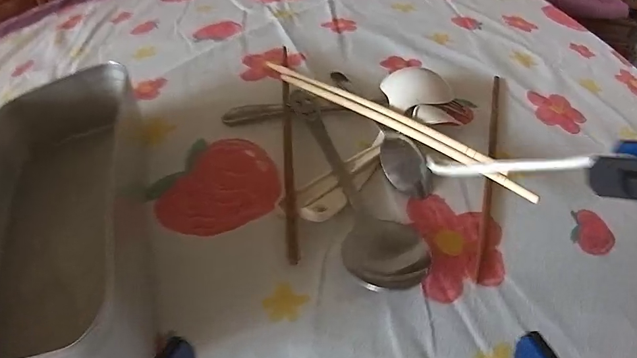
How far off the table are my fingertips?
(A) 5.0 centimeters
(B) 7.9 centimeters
A
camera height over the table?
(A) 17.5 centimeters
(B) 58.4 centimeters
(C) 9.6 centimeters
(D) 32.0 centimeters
A
